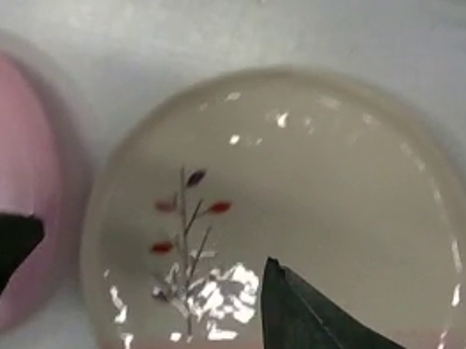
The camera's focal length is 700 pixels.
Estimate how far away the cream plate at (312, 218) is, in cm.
37.6
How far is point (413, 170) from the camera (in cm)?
34.3
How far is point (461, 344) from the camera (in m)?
0.34
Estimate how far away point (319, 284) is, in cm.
36.0
